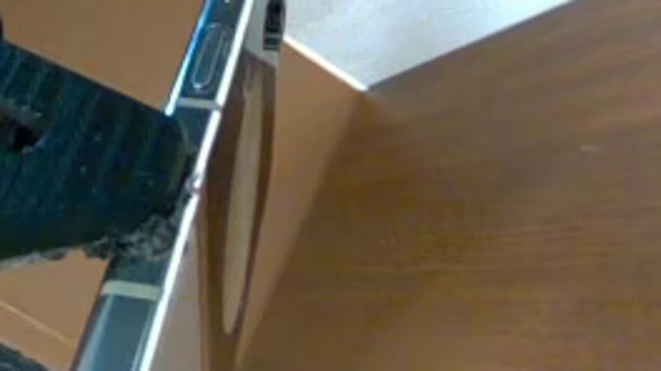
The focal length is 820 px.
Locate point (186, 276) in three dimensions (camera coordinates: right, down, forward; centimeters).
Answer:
(-1.5, 1.0, 8.5)

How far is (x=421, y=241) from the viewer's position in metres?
0.705

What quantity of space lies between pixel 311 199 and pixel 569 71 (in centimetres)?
35.3

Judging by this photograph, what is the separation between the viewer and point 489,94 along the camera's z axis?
74.5 centimetres

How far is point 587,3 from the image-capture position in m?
0.696

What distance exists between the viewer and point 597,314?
51.5cm

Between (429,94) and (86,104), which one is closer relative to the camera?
(86,104)

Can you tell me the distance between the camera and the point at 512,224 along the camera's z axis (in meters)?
0.622

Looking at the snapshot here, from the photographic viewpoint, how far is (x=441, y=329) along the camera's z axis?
0.622 m

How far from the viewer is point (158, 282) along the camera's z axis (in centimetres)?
7.7

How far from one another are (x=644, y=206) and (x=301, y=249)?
1.377 feet

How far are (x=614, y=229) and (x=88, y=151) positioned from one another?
1.636 ft

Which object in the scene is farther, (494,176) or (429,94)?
(429,94)

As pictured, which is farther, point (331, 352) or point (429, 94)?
point (429, 94)

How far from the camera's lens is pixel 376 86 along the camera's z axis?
3.142 ft

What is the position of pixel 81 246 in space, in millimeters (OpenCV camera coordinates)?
(-24, 6, 77)

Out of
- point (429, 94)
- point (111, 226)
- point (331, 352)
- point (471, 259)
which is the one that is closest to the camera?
point (111, 226)

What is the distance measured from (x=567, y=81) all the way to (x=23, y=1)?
542mm

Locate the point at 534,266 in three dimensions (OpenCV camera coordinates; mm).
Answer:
(131, 52, 580)

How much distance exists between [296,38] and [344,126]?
0.382ft

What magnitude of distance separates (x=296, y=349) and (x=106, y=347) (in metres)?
0.718

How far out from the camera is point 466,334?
59.6 cm

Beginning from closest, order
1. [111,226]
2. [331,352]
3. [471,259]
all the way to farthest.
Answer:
[111,226], [471,259], [331,352]
